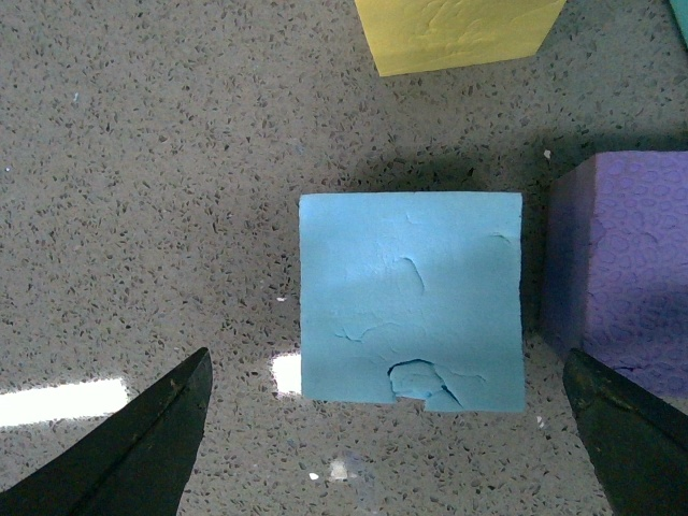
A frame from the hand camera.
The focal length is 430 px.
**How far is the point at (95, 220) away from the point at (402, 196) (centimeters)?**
15.0 cm

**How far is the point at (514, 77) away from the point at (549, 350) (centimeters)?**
10.2 cm

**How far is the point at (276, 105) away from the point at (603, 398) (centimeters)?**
14.9 cm

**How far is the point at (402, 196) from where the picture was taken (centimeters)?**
11.2 cm

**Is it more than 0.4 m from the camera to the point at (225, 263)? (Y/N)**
N

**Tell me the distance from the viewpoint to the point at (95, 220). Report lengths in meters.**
0.191 m

